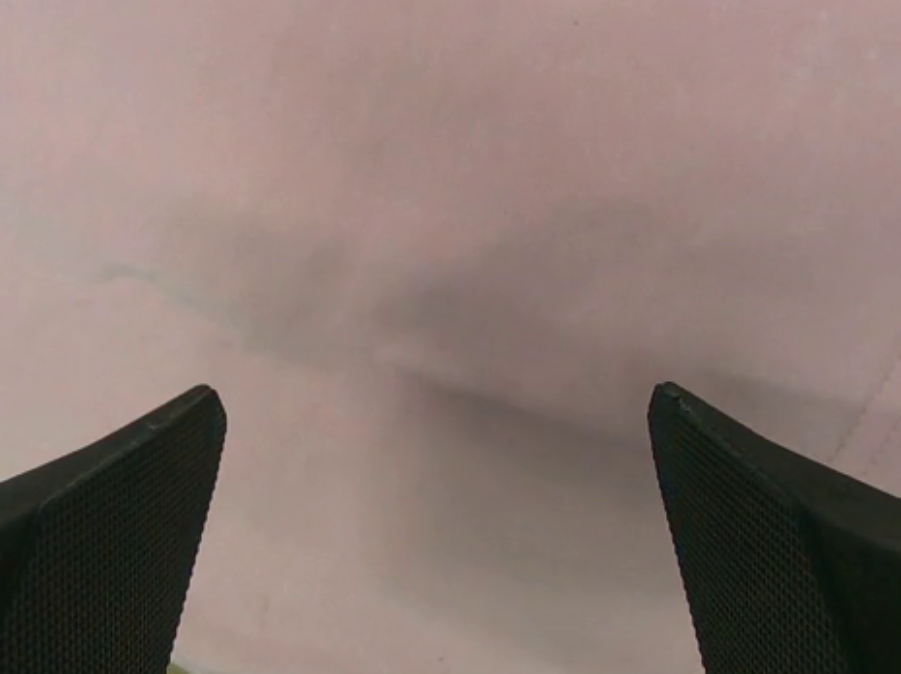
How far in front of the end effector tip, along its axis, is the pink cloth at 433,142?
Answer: Roughly 66 mm.
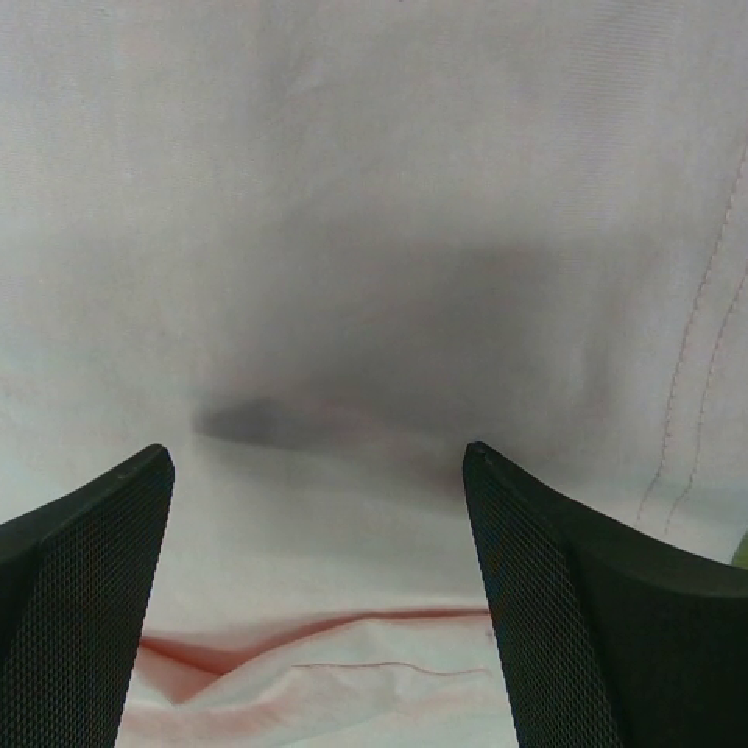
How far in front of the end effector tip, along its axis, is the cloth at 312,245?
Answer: Roughly 27 mm.
